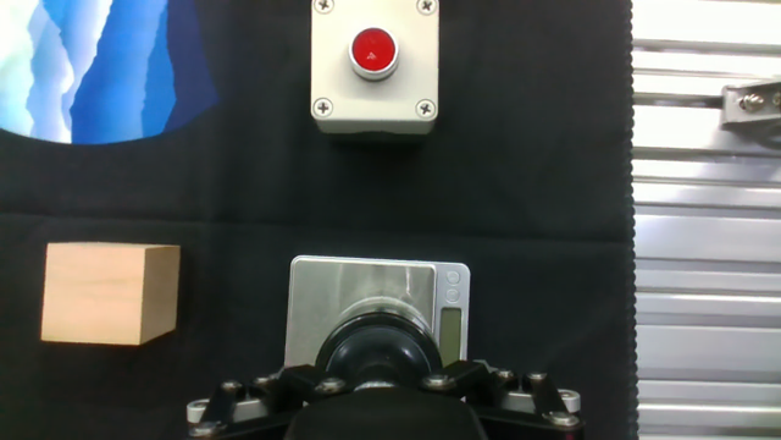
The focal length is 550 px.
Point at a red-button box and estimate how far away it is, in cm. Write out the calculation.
Location: (374, 66)
Opposite edges: (311, 66), (438, 67)
Size in the image = √((438 − 311)² + (67 − 66)²) = 127 px
Physical size ≈ 7.4 cm
Distance = focal length × physical size ÷ size in the image = 550 × 7.4 ÷ 127 = 32.0 cm
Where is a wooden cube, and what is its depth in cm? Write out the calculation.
Location: (110, 292)
Opposite edges: (108, 343), (112, 243)
Size in the image = √((112 − 108)² + (343 − 243)²) = 100 px
Physical size ≈ 6.1 cm
Distance = focal length × physical size ÷ size in the image = 550 × 6.1 ÷ 100 = 33.5 cm
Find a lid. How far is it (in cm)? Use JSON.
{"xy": [380, 352], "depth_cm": 22.6}
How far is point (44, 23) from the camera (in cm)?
40.2
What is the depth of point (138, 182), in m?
0.399
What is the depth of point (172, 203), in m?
0.399
